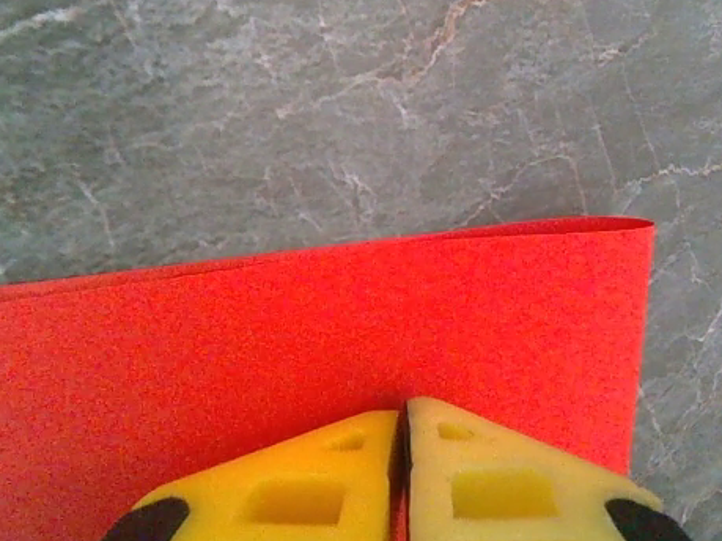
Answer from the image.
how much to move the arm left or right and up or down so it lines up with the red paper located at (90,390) 3.4 cm to the left and 2.3 cm up
